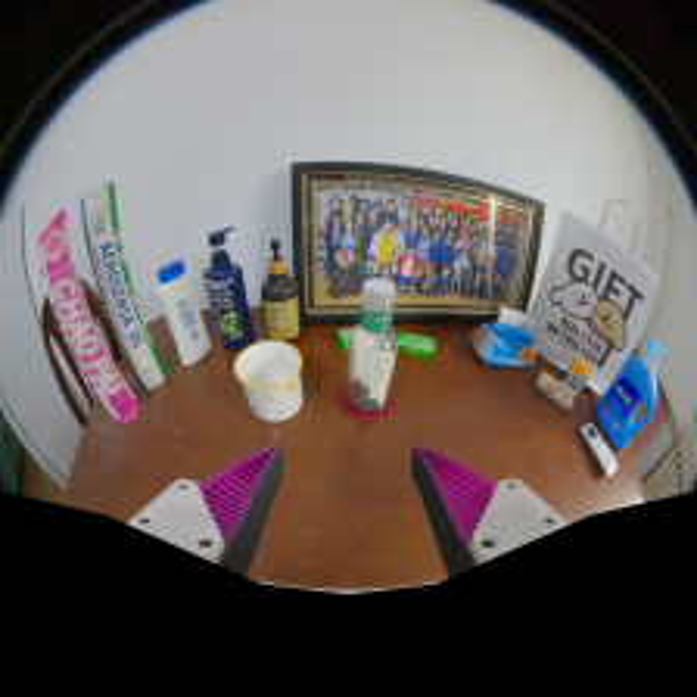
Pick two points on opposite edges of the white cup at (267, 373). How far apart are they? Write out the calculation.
True span ≈ 12.1 cm
Opposite edges: (267, 340), (267, 421)
Apparent span = 421 − 340 = 81 px
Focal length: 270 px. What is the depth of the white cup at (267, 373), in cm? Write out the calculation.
Depth = focal length × true span ÷ apparent span = 270 × 12.1 ÷ 81 = 40.3 cm
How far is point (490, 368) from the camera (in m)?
0.506
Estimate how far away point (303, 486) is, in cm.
31.6
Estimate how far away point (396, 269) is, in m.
0.553
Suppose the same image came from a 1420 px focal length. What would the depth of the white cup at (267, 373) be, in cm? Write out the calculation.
Depth = focal length × true span ÷ apparent span = 1420 × 12.1 ÷ 81 = 212.1 cm
